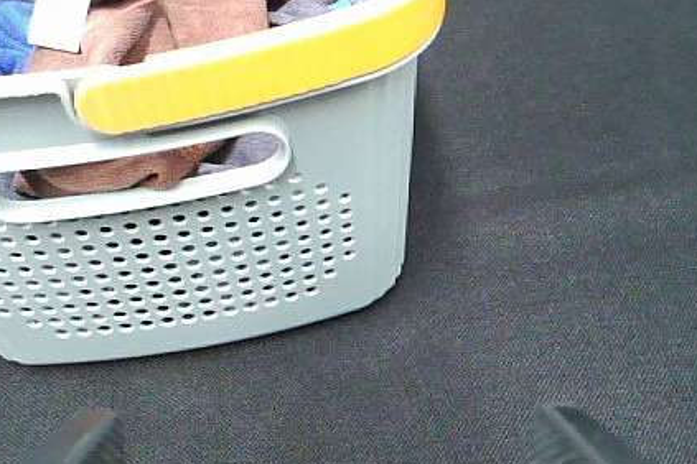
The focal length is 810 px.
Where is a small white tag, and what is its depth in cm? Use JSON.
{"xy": [58, 15], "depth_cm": 43.7}
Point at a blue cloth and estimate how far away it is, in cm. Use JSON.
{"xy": [0, 50], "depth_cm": 47.8}
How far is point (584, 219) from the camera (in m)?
0.47
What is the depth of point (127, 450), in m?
0.39
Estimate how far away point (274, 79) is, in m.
0.29
